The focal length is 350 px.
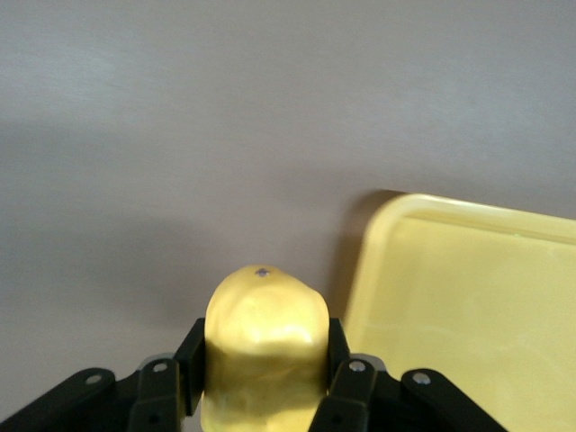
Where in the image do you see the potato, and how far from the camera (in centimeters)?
(264, 346), 13.1 centimeters

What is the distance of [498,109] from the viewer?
0.25 meters

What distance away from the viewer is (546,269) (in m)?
0.28

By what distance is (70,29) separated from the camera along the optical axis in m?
0.22

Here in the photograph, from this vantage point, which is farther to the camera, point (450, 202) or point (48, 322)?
point (48, 322)

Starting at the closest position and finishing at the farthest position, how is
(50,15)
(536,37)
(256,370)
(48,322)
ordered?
(256,370), (50,15), (536,37), (48,322)

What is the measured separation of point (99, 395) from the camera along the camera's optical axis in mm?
102

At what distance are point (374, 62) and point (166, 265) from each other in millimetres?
210

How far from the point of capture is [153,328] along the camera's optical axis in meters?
0.27

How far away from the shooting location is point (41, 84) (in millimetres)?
230

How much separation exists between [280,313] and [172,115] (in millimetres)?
169

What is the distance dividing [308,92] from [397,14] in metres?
0.08

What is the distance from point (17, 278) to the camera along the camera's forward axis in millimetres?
258

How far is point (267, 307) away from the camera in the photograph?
13.6 centimetres

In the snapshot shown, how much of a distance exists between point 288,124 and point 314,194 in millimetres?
53

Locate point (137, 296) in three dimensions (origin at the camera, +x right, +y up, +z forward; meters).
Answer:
(-0.118, -0.059, 0.268)

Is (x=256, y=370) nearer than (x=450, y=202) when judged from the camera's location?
Yes

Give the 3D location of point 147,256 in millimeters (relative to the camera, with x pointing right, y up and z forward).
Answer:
(-108, -28, 262)
